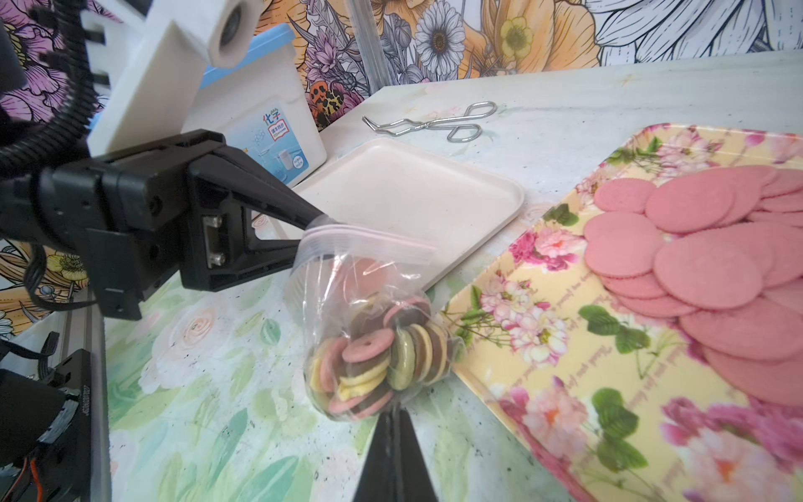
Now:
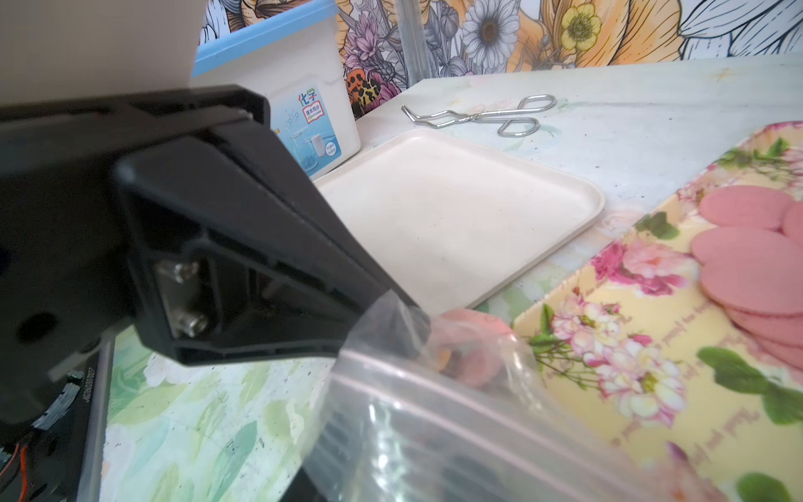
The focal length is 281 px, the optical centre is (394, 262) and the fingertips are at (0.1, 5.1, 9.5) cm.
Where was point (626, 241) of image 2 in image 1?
[536, 229]
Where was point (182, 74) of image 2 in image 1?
[180, 125]
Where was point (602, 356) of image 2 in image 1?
[515, 321]
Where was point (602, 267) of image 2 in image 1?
[518, 252]
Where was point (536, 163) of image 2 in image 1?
[474, 167]
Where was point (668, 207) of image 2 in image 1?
[569, 199]
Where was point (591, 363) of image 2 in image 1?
[506, 327]
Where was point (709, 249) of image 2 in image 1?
[594, 231]
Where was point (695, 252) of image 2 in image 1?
[586, 234]
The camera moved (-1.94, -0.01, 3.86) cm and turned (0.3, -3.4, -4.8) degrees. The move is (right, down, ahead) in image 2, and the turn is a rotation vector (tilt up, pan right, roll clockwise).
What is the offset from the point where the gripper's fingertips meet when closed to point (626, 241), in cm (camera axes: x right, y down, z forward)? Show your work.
Match in image 1: (536, 229)
Lens distortion: small
Corrected for the turn = (536, 229) rotated by (-0.3, 3.4, 4.8) degrees = (560, 243)
Shift in x = 560 - 626 = -66 px
Pixels from centre = 560 - 394 = 166 px
Depth = (focal length * move right - pixels from centre * move ahead) / shift = (281 * (-1.94) - 166 * 3.86) / (-66) = (-545.14 - 640.76) / (-66) = -1185.9 / (-66) = 18.0 cm
Right of the camera = (x - centre x) * depth / focal length = (626 - 394) * 18.0 / 281 = 14.9 cm
Down from the camera = (y - centre y) * depth / focal length = (241 - 262) * 18.0 / 281 = -1.3 cm
From the fingertips = (right, down, depth) - fingertips = (14.9, -1.3, 18.0) - (0.1, 5.1, 9.5) = (14.8, -6.4, 8.5) cm
Is that point where the fingertips would close? no
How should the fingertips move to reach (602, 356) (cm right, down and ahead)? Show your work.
Match in image 1: (515, 321)
Lens distortion: small
Corrected for the turn = (515, 321) rotated by (-0.3, 3.4, 4.8) degrees = (530, 335)
Shift in x = 530 - 602 = -72 px
Pixels from centre = 530 - 394 = 136 px
Depth = (focal length * move right - pixels from centre * move ahead) / shift = (281 * (-1.94) - 136 * 3.86) / (-72) = (-545.14 - 524.96) / (-72) = -1070.1 / (-72) = 14.9 cm
Right of the camera: about 11.1 cm
Down from the camera: about 4.7 cm
From the fingertips = (right, down, depth) - fingertips = (11.1, 4.7, 14.9) - (0.1, 5.1, 9.5) = (11.0, -0.4, 5.4) cm
Is that point where the fingertips would close? no
